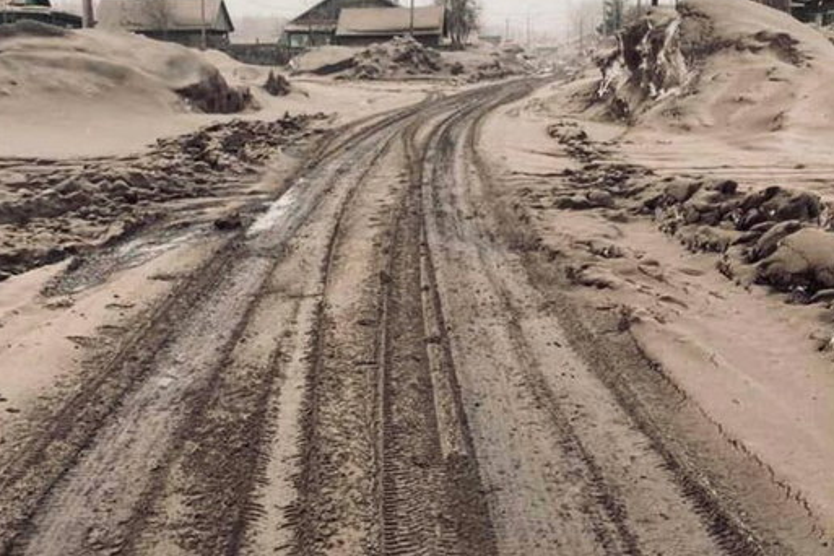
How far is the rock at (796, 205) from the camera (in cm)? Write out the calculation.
Edges: (777, 209), (821, 209)
True size ≈ 35.7 cm
Apparent size = 821 - 777 = 44 px
Focal length ≈ 850 px
Depth = focal length * true size / apparent size = 850 * 35.7 / 44 = 689.7 cm
